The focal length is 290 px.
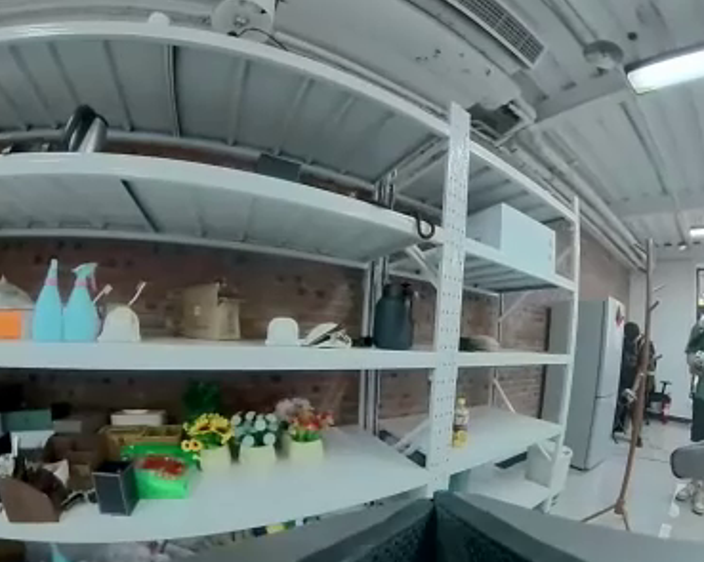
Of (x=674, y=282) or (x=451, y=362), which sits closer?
(x=451, y=362)

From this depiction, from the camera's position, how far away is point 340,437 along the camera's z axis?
1160 mm

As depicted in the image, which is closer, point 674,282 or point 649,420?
point 649,420

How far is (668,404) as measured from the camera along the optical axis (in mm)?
2447

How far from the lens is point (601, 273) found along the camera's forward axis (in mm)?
2946

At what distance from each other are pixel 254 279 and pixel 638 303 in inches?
220.53

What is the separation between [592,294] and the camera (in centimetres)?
275.1

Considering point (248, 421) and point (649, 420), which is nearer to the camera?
point (248, 421)

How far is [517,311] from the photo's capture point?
6.832ft

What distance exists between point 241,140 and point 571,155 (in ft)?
8.818

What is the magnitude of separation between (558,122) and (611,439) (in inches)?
126.97

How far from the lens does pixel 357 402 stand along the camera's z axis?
4.757 ft

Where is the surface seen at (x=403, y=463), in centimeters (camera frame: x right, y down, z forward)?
(16.1, 65.2, 88.3)

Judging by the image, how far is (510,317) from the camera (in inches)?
80.03

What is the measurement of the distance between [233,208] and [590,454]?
2.796m

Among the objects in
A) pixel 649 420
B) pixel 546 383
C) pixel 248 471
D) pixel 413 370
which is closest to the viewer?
pixel 248 471

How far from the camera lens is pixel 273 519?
0.615 meters

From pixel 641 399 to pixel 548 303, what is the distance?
1486 millimetres

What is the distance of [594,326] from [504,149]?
154.8 centimetres

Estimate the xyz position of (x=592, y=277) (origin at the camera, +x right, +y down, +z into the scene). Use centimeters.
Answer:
(286.7, -21.2, 279.7)

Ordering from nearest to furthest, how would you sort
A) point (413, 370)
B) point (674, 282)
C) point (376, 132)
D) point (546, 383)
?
point (376, 132) < point (413, 370) < point (546, 383) < point (674, 282)

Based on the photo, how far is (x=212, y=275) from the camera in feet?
4.175

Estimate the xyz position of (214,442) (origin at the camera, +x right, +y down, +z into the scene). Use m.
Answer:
(-0.473, 0.491, 0.835)
